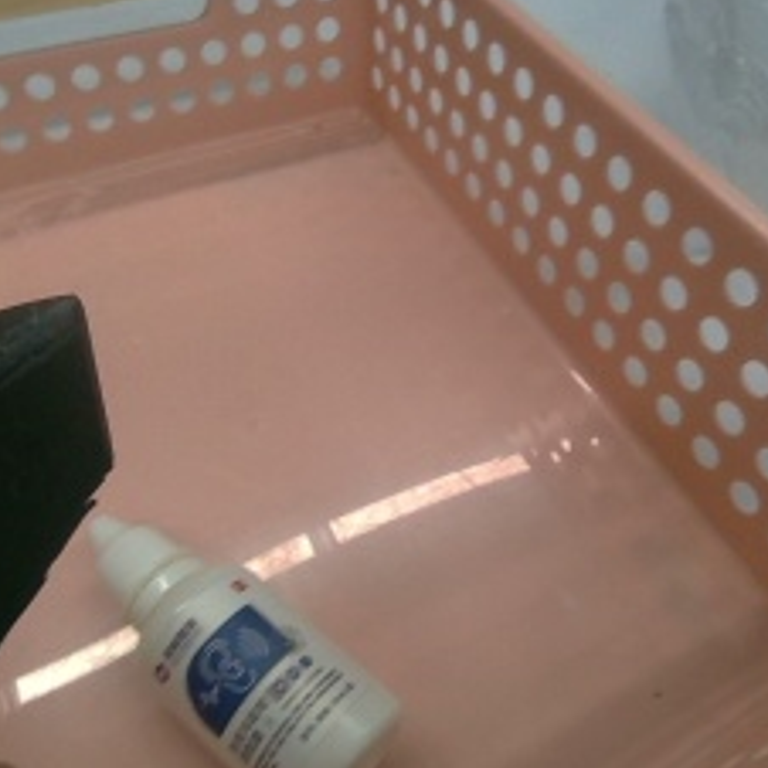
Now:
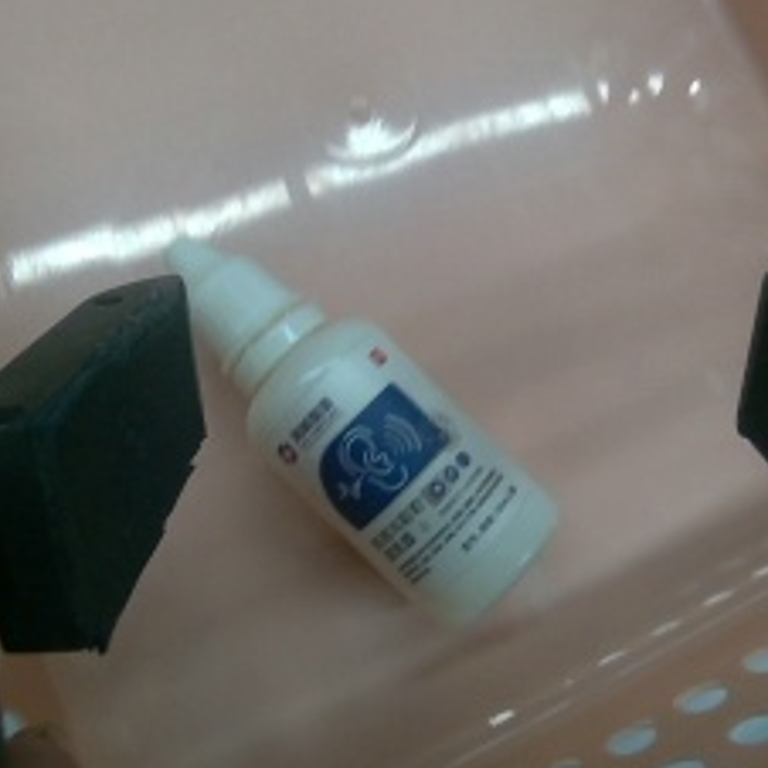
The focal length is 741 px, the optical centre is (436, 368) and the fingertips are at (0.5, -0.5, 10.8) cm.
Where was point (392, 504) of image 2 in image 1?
[242, 705]
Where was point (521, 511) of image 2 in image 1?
[357, 703]
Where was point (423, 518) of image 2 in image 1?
[267, 714]
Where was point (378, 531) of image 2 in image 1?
[233, 735]
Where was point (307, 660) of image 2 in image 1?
out of view
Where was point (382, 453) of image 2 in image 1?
[235, 660]
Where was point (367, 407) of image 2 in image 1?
[225, 623]
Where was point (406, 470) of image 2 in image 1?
[254, 673]
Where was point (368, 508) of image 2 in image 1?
[224, 711]
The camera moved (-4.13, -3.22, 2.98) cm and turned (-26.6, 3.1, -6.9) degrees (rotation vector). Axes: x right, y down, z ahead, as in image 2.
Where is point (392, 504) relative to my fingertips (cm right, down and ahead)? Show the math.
In image 1: (242, 705)
Lens distortion: small
With the camera's turn undone = (242, 705) rotated by (26.6, -3.1, 6.9) degrees = (200, 317)
Shift in x = 200 − 392 = -192 px
Pixels from centre = 200 − 436 = -236 px
Depth = (focal length × move right − pixels from centre × move ahead) / shift = (741 × (-4.13) − (-236) × 2.98) / (-192) = (-3060.33 − (-703.28)) / (-192) = -2357.05 / (-192) = 12.3 cm
Right of the camera = (x − centre x) × depth / focal length = (392 − 436) × 12.3 / 741 = -0.7 cm
Down from the camera = (y − centre y) × depth / focal length = (504 − 368) × 12.3 / 741 = 2.3 cm
Offset = (right, down, depth) − fingertips = (-0.7, 2.3, 12.3) − (0.5, -0.5, 10.8) = (-1.2, 2.8, 1.5) cm
Between the fingers? no
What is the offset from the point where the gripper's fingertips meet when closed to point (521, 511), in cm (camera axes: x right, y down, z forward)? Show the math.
In image 1: (357, 703)
Lens distortion: small
With the camera's turn undone = (357, 703) rotated by (26.6, -3.1, 6.9) degrees = (307, 327)
Shift in x = 307 − 521 = -214 px
Pixels from centre = 307 − 436 = -129 px
Depth = (focal length × move right − pixels from centre × move ahead) / shift = (741 × (-4.13) − (-129) × 2.98) / (-214) = (-3060.33 − (-384.42)) / (-214) = -2675.91 / (-214) = 12.5 cm
Right of the camera = (x − centre x) × depth / focal length = (521 − 436) × 12.5 / 741 = 1.4 cm
Down from the camera = (y − centre y) × depth / focal length = (511 − 368) × 12.5 / 741 = 2.4 cm
Offset = (right, down, depth) − fingertips = (1.4, 2.4, 12.5) − (0.5, -0.5, 10.8) = (0.9, 2.9, 1.7) cm
Between the fingers? no
